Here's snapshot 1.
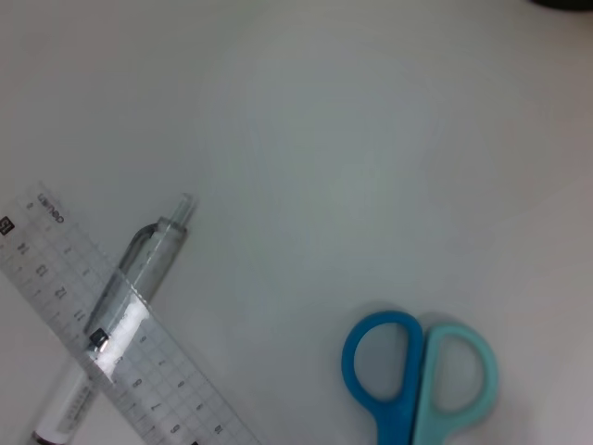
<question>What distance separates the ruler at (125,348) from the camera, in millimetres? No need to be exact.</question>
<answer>196</answer>
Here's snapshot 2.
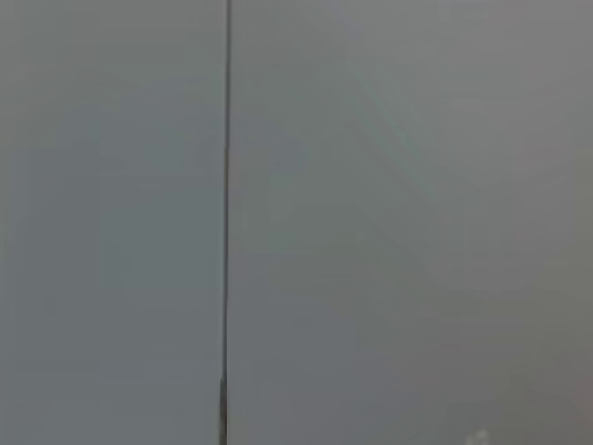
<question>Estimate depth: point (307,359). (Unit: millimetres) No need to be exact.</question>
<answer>466</answer>
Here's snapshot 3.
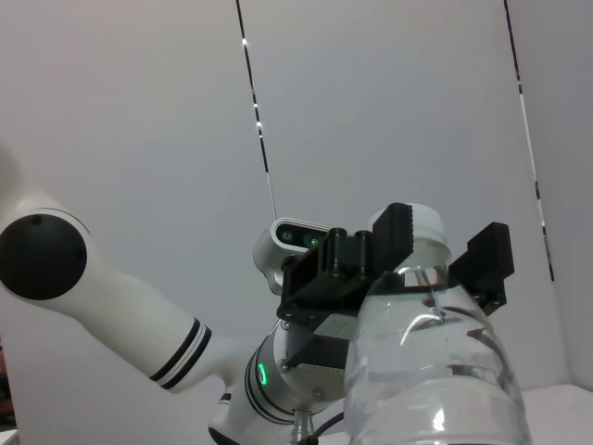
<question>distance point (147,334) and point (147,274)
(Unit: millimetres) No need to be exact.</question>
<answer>386</answer>
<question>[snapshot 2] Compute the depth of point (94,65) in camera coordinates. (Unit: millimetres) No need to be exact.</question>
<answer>598</answer>
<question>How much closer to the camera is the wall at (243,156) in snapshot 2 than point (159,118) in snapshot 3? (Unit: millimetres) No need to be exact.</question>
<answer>292</answer>
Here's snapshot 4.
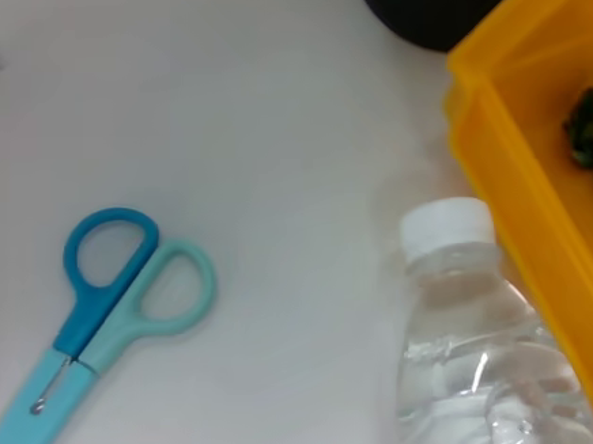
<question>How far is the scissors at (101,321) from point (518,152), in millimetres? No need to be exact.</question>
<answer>148</answer>
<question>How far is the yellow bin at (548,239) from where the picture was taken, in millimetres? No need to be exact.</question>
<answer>251</answer>
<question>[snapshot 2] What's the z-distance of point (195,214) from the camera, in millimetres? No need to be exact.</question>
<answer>526</answer>
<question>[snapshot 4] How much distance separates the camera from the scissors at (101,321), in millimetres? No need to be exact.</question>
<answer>281</answer>
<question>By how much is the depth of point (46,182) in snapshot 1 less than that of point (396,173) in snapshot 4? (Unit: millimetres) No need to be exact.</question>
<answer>109</answer>
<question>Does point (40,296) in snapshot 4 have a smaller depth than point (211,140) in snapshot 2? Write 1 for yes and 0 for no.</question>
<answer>1</answer>
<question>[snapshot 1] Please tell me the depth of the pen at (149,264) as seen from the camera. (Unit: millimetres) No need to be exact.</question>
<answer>199</answer>
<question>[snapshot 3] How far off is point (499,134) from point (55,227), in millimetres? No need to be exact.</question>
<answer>684</answer>
